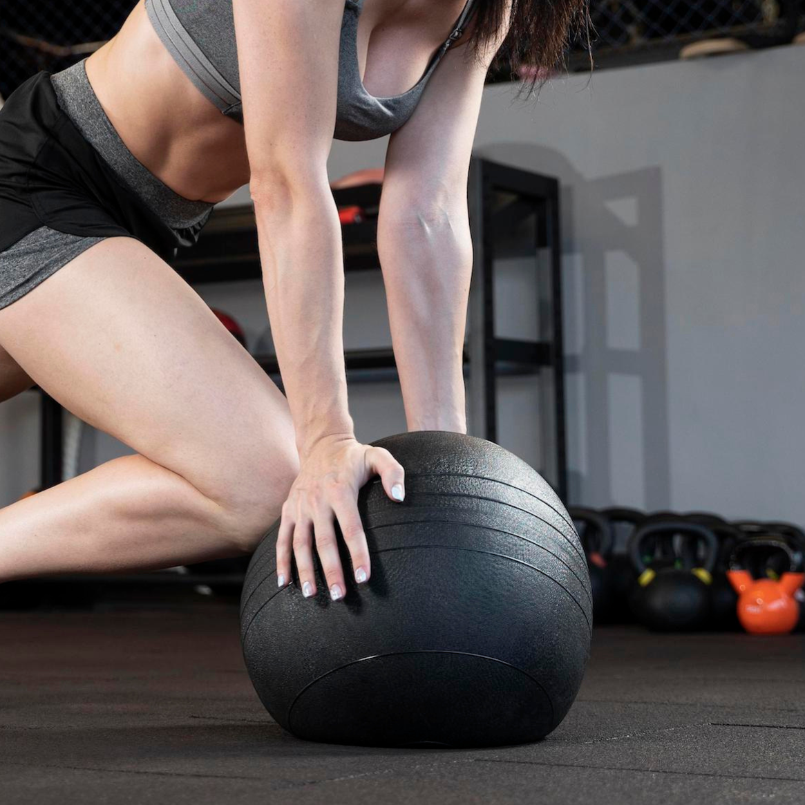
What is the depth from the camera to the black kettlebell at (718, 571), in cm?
313.5
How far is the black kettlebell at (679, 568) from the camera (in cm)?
307.6
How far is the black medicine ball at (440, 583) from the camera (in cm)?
126.6
